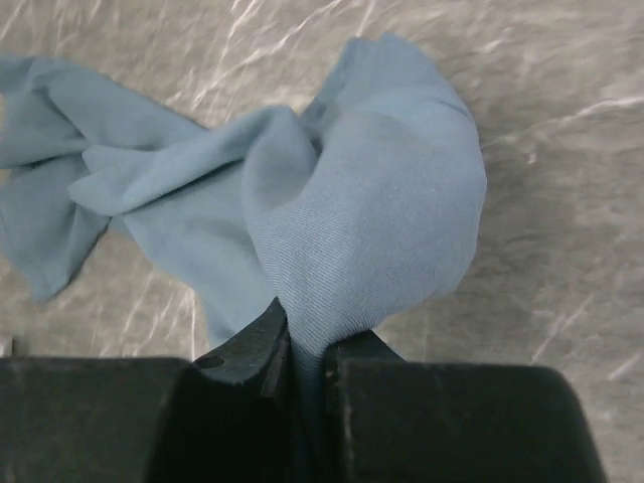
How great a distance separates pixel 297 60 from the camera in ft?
1.041

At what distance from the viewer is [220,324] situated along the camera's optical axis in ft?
1.140

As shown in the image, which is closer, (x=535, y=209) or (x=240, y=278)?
(x=535, y=209)

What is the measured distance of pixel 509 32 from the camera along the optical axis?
27.0cm

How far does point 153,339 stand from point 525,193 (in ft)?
1.136

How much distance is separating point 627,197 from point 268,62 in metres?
0.281

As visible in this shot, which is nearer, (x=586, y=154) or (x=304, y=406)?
(x=304, y=406)

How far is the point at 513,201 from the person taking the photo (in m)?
0.274

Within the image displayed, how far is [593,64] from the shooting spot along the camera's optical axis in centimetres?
25.6

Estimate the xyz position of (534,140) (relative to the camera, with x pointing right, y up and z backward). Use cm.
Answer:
(14.0, 6.8, -26.8)

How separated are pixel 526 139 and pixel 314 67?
6.62 inches

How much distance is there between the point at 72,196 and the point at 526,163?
0.383 metres

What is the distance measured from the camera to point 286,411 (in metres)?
0.089

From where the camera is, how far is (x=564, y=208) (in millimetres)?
265

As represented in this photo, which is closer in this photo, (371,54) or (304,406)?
(304,406)

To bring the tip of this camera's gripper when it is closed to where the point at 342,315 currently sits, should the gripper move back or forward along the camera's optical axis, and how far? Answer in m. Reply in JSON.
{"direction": "back", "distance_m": 0.049}

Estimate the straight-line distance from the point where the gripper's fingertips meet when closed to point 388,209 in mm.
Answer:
46

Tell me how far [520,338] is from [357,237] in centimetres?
22.1

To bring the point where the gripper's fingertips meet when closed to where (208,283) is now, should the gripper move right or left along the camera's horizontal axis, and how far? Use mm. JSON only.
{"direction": "left", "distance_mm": 100}

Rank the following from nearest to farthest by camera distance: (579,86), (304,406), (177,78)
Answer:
(304,406) → (579,86) → (177,78)

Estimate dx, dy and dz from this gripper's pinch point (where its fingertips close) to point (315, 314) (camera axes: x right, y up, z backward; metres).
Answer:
(0.002, 0.000, 0.049)

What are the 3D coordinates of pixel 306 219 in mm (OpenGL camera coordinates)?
(-7, 6, -115)

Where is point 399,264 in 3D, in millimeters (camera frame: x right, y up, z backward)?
(20, -7, -115)

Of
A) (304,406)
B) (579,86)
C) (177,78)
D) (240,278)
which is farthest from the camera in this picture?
(177,78)

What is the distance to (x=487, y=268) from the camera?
0.282 m

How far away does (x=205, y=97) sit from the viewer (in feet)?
1.131

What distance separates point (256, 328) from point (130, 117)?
34.7 centimetres
